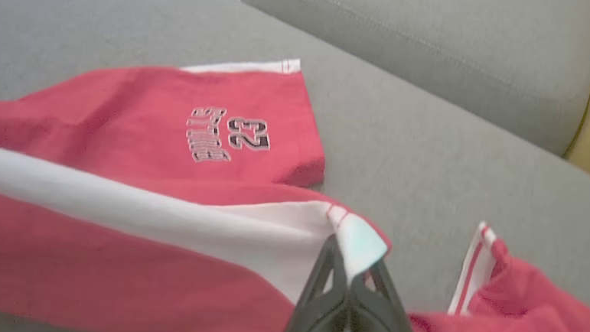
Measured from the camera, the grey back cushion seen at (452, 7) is 21.5 inches away.
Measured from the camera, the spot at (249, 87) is 13.8 inches away.
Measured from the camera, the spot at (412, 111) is 14.7 inches away.
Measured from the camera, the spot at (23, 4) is 17.2 inches away.
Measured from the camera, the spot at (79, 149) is 11.2 inches away.
